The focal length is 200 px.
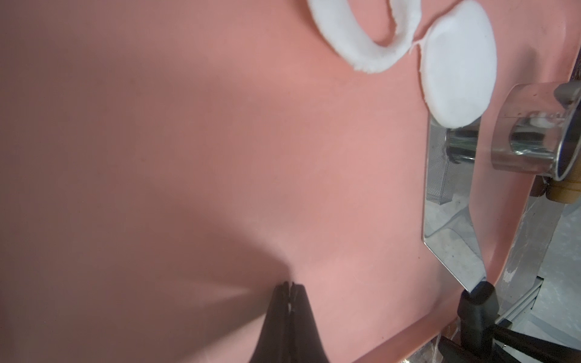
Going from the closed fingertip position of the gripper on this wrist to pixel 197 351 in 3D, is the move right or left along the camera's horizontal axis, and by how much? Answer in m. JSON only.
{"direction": "left", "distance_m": 0.037}

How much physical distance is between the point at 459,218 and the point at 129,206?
0.21 metres

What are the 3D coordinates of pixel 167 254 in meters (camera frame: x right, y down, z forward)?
(-0.041, 0.023, 0.069)

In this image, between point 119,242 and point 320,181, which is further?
point 320,181

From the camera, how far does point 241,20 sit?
2.45 inches

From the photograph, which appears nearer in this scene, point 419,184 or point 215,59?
point 215,59

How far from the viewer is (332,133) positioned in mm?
88

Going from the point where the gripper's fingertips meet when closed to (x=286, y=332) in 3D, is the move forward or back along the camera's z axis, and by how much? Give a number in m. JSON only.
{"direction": "back", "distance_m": 0.024}

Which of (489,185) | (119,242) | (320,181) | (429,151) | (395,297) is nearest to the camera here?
(119,242)

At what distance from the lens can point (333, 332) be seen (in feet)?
0.40

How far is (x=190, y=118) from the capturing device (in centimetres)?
6.2

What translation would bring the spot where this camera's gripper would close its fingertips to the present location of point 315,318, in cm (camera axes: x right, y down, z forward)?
(1.5, 2.1, 1.7)

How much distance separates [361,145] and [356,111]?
0.051 feet

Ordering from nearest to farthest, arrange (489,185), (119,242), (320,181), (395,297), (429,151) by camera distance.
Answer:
(119,242)
(320,181)
(429,151)
(395,297)
(489,185)

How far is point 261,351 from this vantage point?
2.39 inches

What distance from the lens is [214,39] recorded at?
0.06m

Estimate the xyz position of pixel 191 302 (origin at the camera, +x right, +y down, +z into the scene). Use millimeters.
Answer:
(-37, 43, 77)

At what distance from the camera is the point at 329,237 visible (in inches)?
4.03

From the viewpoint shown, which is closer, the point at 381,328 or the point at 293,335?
the point at 293,335

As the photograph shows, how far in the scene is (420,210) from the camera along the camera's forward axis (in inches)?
5.29

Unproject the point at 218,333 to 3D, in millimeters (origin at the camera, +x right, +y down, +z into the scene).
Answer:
(-29, 60, 85)

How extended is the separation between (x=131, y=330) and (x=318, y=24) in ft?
0.38

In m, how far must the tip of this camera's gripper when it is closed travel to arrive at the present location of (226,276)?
0.03

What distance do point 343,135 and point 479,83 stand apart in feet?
0.35

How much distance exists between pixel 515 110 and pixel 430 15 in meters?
0.12

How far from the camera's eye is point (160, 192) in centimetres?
6.4

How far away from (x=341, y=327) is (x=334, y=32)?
14.4 cm
